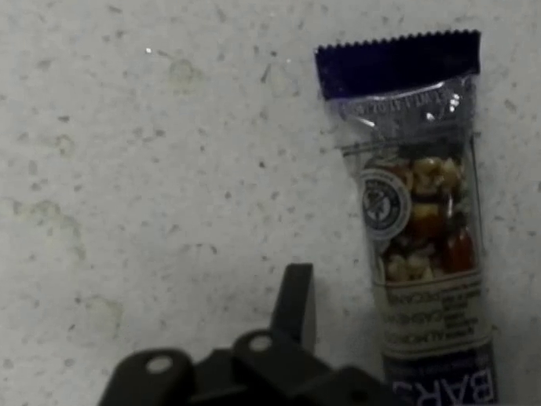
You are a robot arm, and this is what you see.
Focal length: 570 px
How far is pixel (484, 360) from me, looking through this camera, in mm? Number only. 165
Tell me the distance from the viewpoint to pixel (227, 145). (in mm) Number only. 179
Check whether pixel (338, 174) lies at a greater depth than pixel (258, 334). Yes.
I need to know if pixel (518, 137) is closer than 100 mm to the camera. No.
